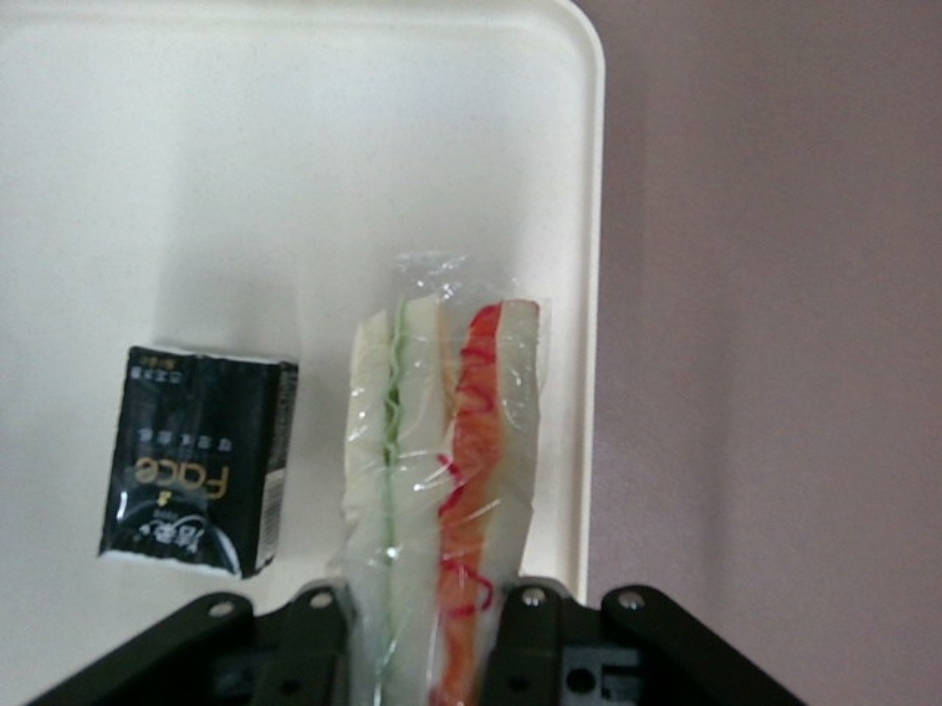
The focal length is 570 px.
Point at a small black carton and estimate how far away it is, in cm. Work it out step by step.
Pixel: (192, 462)
Edge pixels: (184, 563), (215, 356)
Size in the image = √((215 − 184)² + (563 − 356)²) = 209 px
Physical size ≈ 7.0 cm
Depth = focal length × physical size / size in the image = 570 × 7.0 / 209 = 19.1 cm
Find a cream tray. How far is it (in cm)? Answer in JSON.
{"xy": [293, 162], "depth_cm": 22.4}
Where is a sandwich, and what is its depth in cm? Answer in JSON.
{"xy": [442, 441], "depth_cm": 12.7}
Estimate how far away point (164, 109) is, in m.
0.226
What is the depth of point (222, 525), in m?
0.188
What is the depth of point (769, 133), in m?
0.223
